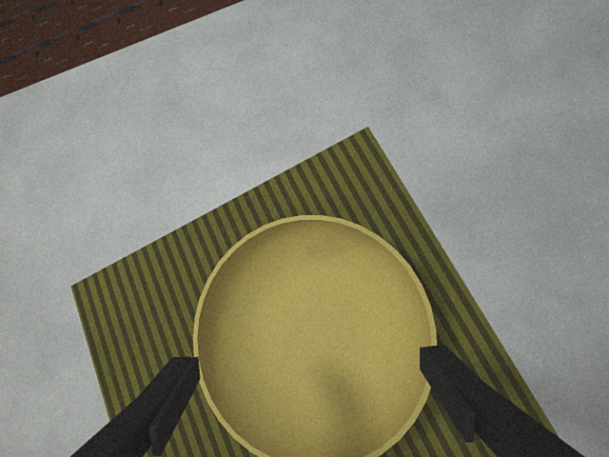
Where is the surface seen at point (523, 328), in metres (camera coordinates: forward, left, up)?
(0.205, -0.142, -0.065)

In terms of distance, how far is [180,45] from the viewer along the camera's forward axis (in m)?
0.291

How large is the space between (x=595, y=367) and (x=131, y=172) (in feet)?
1.193

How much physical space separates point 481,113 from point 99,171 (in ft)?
1.044

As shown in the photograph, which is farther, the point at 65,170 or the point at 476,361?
the point at 65,170

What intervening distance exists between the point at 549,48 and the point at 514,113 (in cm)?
5.9

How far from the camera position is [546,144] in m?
0.224

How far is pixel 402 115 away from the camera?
0.802 ft

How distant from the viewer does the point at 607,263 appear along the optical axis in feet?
0.669

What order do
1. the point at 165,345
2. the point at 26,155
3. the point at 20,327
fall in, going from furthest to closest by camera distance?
1. the point at 26,155
2. the point at 20,327
3. the point at 165,345

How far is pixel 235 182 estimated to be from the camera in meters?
0.256

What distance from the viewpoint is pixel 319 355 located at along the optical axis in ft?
0.713

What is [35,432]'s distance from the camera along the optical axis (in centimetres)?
24.4

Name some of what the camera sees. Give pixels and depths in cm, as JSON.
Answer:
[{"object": "bowl", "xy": [313, 340], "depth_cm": 22.0}]

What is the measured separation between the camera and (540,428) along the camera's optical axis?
82 millimetres

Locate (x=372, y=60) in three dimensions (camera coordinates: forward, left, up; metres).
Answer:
(0.257, -0.055, 0.137)

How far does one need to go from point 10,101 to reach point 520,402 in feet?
1.631

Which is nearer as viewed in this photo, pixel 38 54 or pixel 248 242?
pixel 248 242
